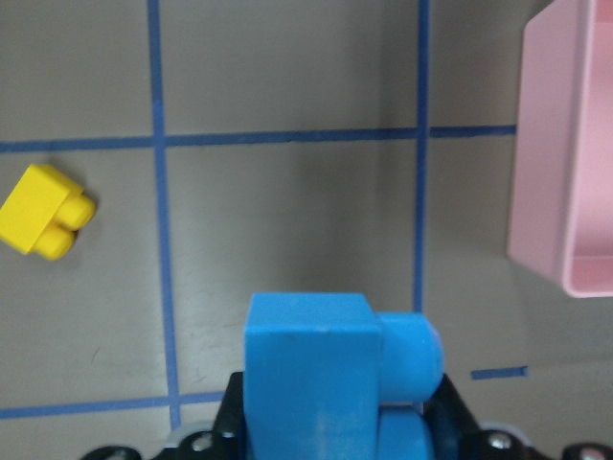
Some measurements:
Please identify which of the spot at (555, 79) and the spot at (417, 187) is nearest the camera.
the spot at (555, 79)

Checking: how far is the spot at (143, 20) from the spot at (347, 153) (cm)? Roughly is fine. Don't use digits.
twenty-two centimetres

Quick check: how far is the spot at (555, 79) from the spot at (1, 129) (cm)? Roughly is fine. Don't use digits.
forty-nine centimetres

